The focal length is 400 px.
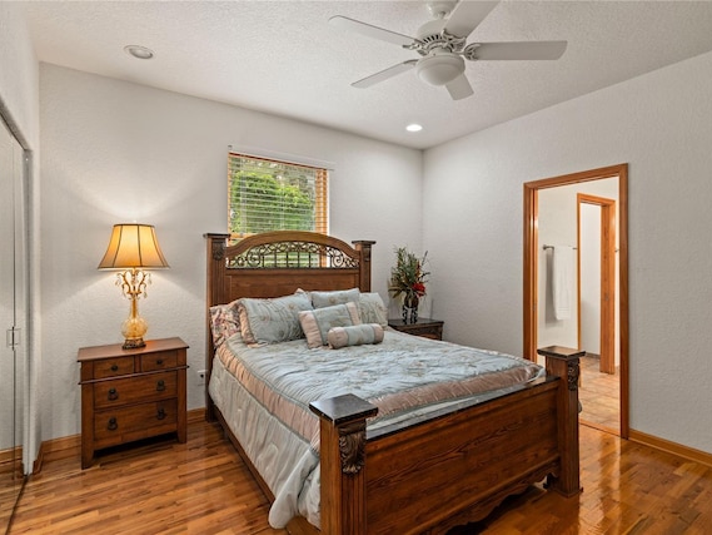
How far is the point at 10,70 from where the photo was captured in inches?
77.2

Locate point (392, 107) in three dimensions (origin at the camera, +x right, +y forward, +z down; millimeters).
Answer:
(327, 3576, -1430)

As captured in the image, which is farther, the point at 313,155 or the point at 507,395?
the point at 313,155

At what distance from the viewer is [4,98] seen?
182 centimetres

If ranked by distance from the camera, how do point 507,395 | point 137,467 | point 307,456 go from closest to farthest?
point 307,456 → point 507,395 → point 137,467

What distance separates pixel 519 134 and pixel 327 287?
237 centimetres

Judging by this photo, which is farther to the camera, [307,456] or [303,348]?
[303,348]

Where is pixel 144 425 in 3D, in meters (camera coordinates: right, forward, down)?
(-1.46, 2.82, 1.09)

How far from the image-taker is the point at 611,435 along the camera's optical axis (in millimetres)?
3085

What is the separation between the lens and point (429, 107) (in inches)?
140

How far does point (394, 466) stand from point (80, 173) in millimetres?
2982

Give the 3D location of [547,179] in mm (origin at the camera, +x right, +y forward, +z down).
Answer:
(1737, 3585, -793)

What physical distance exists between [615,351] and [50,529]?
5.41m

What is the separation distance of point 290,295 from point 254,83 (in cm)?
178

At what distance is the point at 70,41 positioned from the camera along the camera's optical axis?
2615 mm

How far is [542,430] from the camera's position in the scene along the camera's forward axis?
2.19 meters

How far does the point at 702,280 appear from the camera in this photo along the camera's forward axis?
2.63 m

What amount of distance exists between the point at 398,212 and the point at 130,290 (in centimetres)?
286

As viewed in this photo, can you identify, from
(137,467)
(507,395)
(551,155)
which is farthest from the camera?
(551,155)

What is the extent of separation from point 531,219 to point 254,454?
3.07 m

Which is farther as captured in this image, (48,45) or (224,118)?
(224,118)

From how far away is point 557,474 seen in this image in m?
2.25

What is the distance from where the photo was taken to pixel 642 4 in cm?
212
